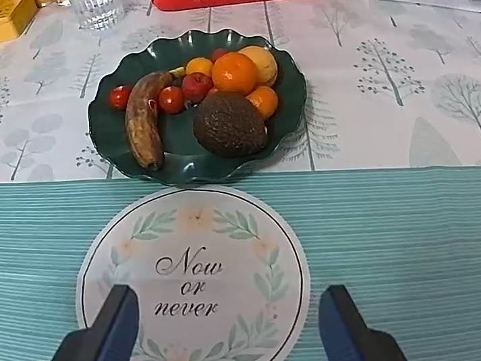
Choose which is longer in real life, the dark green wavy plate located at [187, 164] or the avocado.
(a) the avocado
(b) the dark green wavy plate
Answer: b
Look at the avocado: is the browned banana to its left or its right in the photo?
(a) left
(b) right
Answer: a
